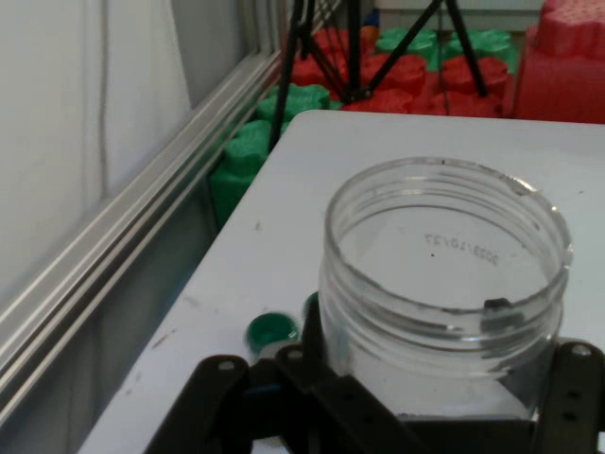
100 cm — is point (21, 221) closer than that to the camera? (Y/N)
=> Y.
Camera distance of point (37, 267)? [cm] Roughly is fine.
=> 67 cm.
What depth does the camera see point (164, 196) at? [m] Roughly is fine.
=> 0.78 m.
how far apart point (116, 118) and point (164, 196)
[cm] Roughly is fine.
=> 13 cm.
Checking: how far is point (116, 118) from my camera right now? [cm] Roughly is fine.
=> 80 cm.
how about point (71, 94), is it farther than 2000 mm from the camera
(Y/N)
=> N.
